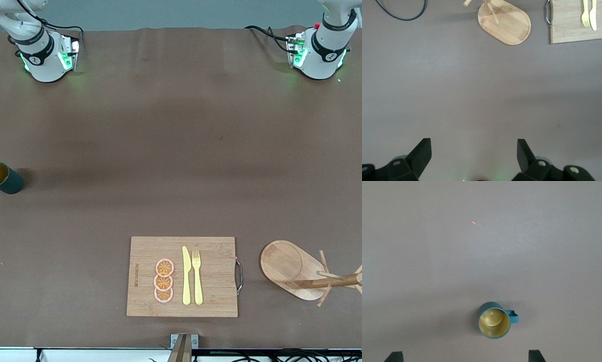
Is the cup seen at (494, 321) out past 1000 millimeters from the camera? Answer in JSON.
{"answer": false}
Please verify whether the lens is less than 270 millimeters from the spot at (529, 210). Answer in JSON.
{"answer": false}
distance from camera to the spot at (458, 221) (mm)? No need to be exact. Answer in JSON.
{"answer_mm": 609}
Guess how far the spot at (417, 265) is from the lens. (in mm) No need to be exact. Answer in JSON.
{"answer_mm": 614}
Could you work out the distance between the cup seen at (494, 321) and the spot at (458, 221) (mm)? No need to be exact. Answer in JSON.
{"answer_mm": 307}
